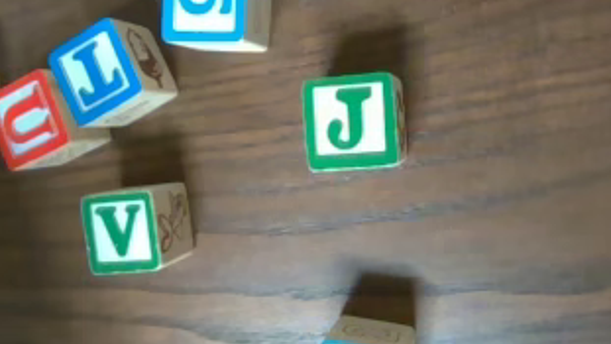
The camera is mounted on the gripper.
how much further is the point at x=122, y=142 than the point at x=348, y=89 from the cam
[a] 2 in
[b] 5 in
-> a
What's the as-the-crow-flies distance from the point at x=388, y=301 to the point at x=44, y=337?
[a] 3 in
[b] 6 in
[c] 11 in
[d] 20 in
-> b
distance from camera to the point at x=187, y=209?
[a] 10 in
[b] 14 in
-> a
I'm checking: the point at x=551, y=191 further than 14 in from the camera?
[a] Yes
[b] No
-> b
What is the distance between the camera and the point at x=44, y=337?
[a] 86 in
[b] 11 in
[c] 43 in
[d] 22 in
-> b
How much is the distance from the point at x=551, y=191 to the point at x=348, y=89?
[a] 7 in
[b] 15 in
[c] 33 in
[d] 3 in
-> d
